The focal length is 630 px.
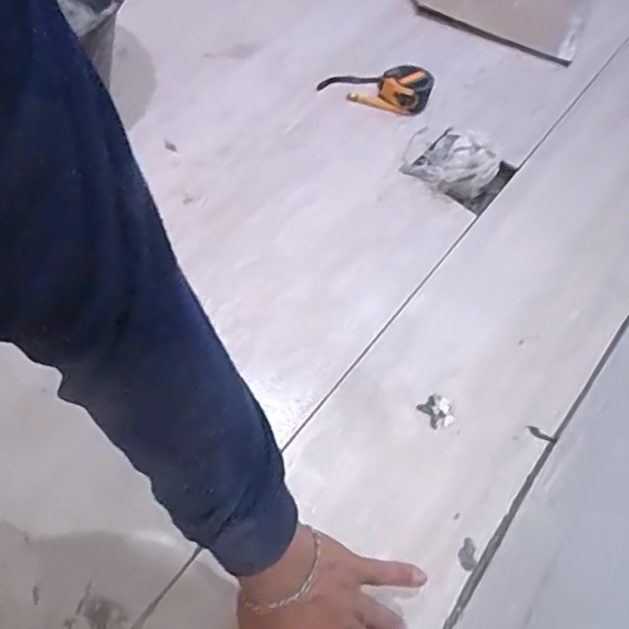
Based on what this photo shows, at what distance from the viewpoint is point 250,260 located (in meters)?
0.73

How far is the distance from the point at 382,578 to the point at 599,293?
1.476 feet

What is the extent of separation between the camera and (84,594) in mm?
508

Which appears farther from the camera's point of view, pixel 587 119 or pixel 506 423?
pixel 587 119

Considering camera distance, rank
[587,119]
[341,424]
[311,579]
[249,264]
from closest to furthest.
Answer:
[311,579] < [341,424] < [249,264] < [587,119]

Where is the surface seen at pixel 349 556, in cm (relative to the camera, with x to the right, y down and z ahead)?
(2.4, 18.6, 49.7)

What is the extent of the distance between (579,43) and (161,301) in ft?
3.19

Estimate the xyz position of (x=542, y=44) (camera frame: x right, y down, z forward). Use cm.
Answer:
(34.2, -41.6, 101.2)

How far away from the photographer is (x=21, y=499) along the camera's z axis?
1.675 feet

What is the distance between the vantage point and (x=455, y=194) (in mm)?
827

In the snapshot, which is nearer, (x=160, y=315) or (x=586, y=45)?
(x=160, y=315)

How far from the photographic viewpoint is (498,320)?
0.74 m

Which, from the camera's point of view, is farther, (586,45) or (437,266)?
(586,45)

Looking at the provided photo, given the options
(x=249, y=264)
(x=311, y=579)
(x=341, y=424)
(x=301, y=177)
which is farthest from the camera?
(x=301, y=177)

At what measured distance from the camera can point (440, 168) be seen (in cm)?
80.5

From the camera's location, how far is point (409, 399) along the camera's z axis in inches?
26.36

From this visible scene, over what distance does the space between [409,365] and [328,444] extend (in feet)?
0.44

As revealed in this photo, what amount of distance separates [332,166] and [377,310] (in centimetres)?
22.4

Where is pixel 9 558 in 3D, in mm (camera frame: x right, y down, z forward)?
(-244, 196, 476)

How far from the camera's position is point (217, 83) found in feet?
2.95

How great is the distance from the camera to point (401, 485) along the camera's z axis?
2.020 ft

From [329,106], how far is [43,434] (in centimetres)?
59.6

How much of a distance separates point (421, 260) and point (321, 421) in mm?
239
